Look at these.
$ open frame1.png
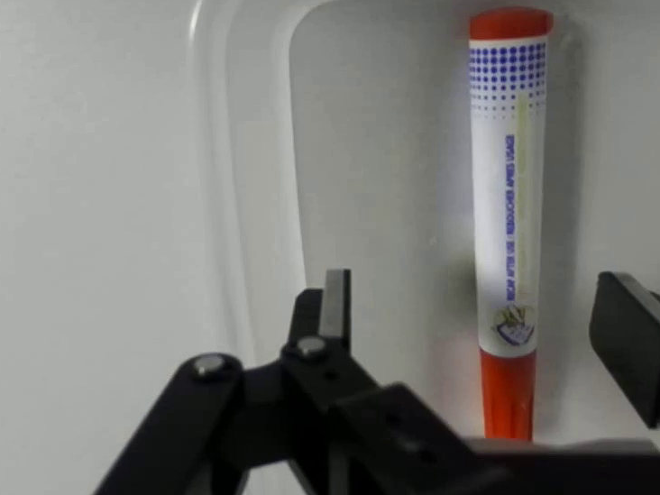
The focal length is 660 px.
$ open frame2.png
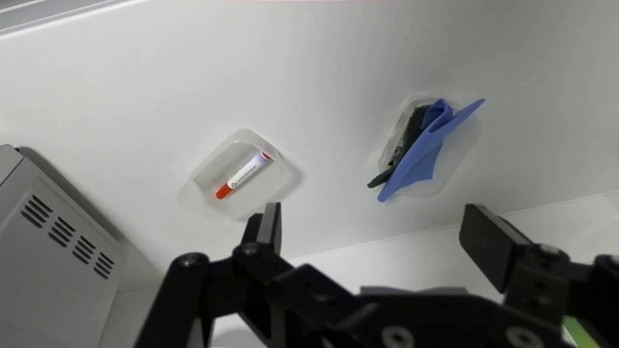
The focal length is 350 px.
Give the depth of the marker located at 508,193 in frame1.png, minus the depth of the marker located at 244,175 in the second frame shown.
-39.6cm
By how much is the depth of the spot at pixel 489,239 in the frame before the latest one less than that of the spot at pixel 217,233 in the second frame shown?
47.7cm
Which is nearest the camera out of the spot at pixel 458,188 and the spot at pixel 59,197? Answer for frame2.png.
the spot at pixel 59,197
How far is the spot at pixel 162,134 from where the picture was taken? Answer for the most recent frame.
about 51.3cm
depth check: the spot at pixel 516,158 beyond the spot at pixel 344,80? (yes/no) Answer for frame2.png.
yes
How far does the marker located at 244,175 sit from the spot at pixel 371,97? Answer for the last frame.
about 23.6cm
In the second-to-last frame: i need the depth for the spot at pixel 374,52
about 18.4cm
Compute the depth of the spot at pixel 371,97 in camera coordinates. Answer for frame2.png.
about 51.1cm
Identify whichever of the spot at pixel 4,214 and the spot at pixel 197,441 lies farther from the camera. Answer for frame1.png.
the spot at pixel 4,214
